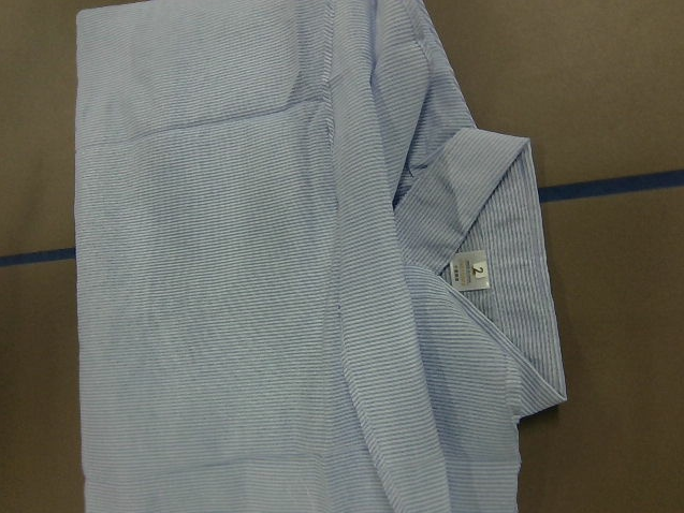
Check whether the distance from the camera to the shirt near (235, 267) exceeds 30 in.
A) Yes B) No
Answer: B
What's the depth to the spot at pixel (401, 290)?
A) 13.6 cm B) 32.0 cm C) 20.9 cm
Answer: B
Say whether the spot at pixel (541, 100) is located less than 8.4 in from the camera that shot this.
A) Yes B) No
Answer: B
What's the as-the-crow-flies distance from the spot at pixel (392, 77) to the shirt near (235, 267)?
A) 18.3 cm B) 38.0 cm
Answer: A
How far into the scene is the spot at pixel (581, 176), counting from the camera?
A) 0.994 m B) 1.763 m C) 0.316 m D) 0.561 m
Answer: C
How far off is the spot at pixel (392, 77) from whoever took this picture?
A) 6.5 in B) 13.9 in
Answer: B
